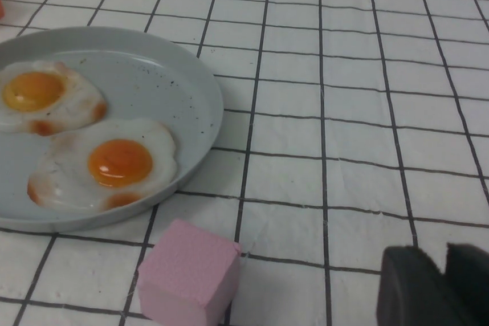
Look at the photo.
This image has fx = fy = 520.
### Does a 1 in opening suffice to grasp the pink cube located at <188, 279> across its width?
Nope

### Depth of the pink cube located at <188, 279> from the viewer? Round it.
22 cm

